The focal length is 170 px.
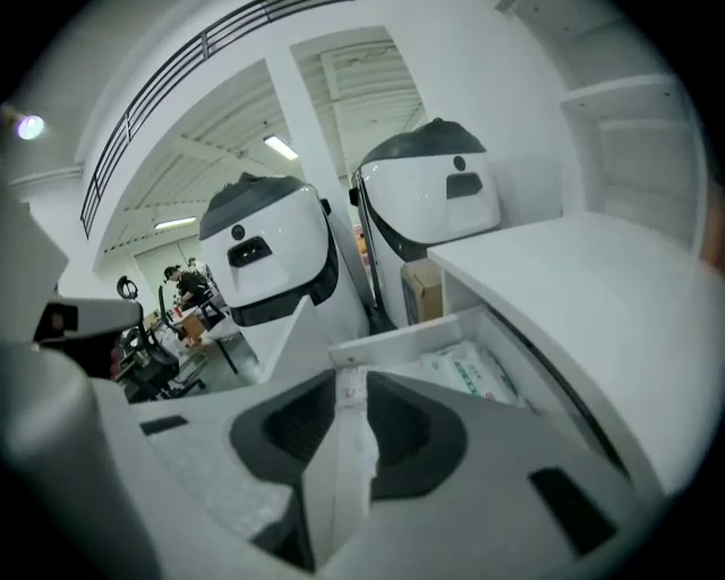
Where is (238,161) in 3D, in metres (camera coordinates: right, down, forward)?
(-2.033, -2.233, 2.216)

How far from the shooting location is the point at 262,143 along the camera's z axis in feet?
6.764

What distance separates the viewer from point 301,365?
20.9cm

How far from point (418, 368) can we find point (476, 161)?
69.3 cm

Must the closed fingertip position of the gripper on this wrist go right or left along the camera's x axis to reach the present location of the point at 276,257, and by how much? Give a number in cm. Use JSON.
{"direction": "left", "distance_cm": 26.2}

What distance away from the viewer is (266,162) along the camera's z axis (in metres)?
2.725

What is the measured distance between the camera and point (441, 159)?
0.437 m

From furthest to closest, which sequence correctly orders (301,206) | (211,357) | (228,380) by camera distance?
(211,357) > (228,380) > (301,206)

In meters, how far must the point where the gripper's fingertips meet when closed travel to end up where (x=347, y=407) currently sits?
0.213

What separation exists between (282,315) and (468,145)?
0.916m

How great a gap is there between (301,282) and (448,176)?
612 millimetres

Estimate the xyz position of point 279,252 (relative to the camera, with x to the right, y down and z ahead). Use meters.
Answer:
(-0.258, -0.127, 0.545)

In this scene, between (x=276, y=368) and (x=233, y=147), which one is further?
(x=233, y=147)

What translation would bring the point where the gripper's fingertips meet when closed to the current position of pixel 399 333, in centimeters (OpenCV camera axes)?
(8.2, 2.3, 17.9)

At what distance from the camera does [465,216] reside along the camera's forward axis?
20.39 inches

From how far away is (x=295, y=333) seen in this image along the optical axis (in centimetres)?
22.0

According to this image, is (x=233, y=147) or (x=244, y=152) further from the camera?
(x=244, y=152)

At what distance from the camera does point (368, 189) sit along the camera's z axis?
648 millimetres

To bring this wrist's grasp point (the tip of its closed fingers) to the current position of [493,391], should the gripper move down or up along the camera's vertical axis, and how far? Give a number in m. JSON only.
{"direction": "down", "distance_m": 0.083}

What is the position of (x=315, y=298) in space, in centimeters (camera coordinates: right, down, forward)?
(-14.7, 3.3, 61.8)

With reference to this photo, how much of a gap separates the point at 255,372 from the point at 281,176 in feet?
4.848

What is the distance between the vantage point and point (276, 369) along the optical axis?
0.157m

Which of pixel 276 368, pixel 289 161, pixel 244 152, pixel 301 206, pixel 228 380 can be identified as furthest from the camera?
pixel 289 161

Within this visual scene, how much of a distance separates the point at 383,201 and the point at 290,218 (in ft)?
1.105

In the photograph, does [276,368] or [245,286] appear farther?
[245,286]

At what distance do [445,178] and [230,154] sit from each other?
323.1 cm

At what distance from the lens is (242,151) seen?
2018mm
